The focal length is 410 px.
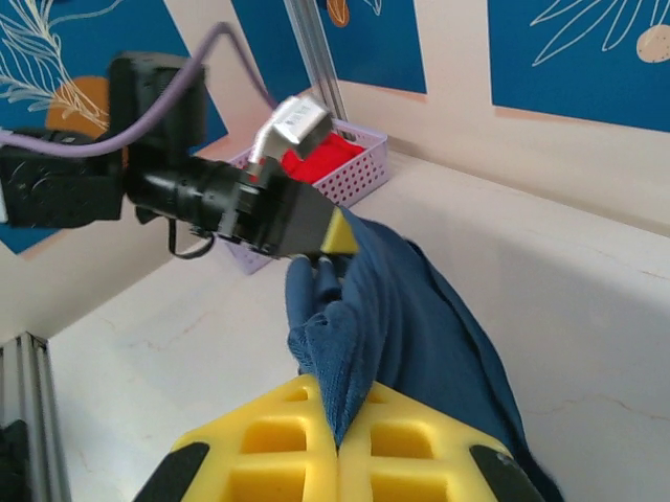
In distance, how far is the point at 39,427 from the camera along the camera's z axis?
54.2 centimetres

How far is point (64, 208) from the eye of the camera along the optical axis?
0.297 meters

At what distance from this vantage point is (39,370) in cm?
64.0

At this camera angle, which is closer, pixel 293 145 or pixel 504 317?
pixel 293 145

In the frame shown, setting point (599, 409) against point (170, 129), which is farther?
point (599, 409)

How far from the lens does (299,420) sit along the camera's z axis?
0.233 ft

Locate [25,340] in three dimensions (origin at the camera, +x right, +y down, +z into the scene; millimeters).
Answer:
(-529, 154, 700)

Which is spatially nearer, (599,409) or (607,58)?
(599,409)

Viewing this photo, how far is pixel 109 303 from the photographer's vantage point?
2.326ft

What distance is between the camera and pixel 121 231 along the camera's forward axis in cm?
74.6

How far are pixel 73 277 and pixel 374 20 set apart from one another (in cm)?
68.0

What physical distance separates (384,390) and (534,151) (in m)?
0.579

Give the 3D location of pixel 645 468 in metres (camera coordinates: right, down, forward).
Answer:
(0.250, 0.173, 0.326)

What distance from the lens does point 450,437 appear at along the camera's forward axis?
0.065 metres

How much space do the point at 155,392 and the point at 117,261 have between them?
332 mm

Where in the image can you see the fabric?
(398, 325)

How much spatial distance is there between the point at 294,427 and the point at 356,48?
78.0 cm

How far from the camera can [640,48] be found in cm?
40.2
